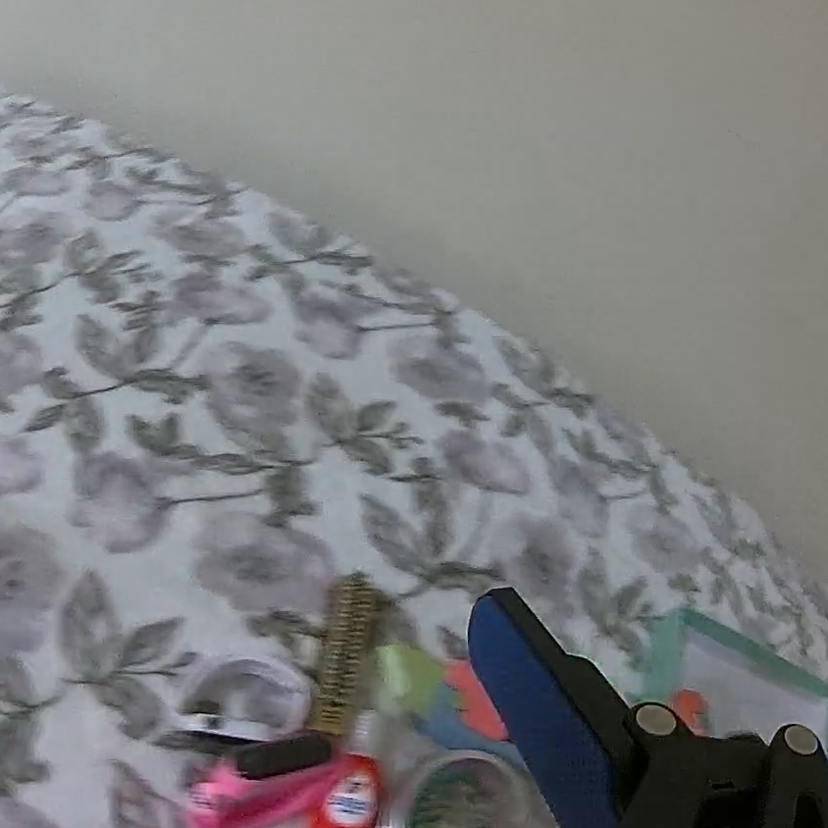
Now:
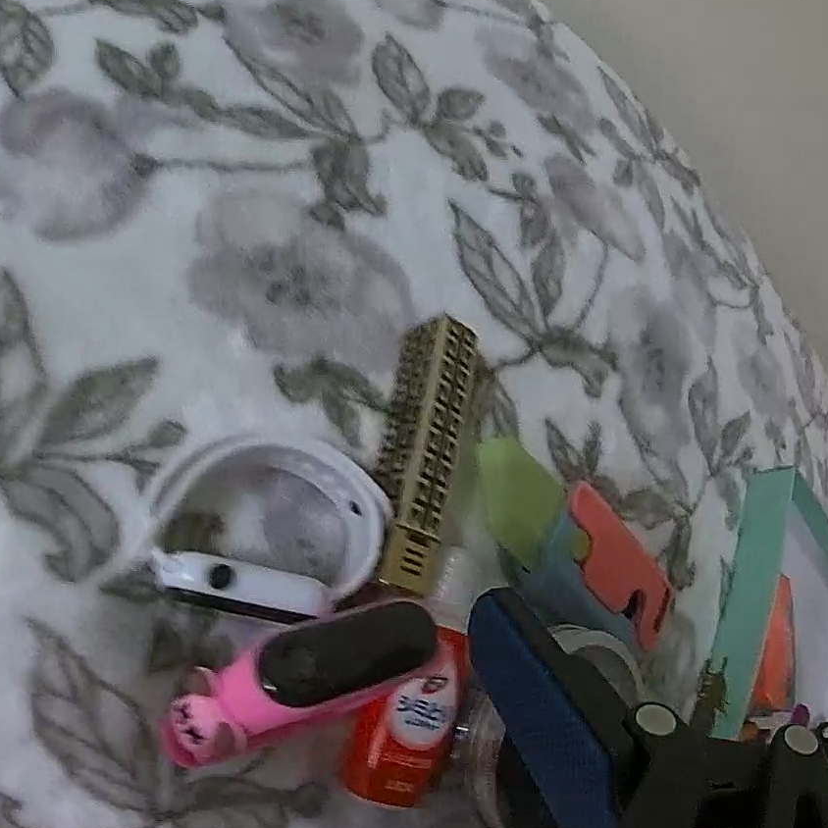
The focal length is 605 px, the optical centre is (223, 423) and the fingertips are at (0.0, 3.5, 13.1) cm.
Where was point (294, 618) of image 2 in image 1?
[257, 742]
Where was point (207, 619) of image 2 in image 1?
[215, 758]
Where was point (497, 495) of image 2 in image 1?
[397, 679]
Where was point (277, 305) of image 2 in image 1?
[247, 582]
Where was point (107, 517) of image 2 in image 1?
[154, 703]
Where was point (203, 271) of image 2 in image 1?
[202, 566]
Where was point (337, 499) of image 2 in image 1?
[287, 688]
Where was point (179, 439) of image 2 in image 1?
[193, 660]
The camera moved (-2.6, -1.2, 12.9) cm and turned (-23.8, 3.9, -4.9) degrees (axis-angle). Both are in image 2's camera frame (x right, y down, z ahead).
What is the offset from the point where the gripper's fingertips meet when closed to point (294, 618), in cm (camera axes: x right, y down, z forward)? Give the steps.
In image 1: (257, 742)
Lens distortion: too large to triangulate
Depth ≈ 13.3 cm
Right of the camera ≈ 1.6 cm
Down from the camera ≈ 4.5 cm
From the fingertips = (right, down, depth) − fingertips = (1.6, 4.5, 13.3) − (0.0, 3.5, 13.1) = (1.6, 1.0, 0.2) cm
Between the fingers? maybe
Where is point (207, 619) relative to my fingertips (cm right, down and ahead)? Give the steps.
In image 1: (215, 758)
Lens distortion: too large to triangulate
Depth ≈ 15.3 cm
Right of the camera = (x − centre x) × depth ÷ focal length = (207 − 223) × 15.3 ÷ 605 = -0.4 cm
Down from the camera = (y − centre y) × depth ÷ focal length = (619 − 423) × 15.3 ÷ 605 = 5.0 cm
From the fingertips = (right, down, depth) − fingertips = (-0.4, 5.0, 15.3) − (0.0, 3.5, 13.1) = (-0.4, 1.5, 2.2) cm
Between the fingers? no
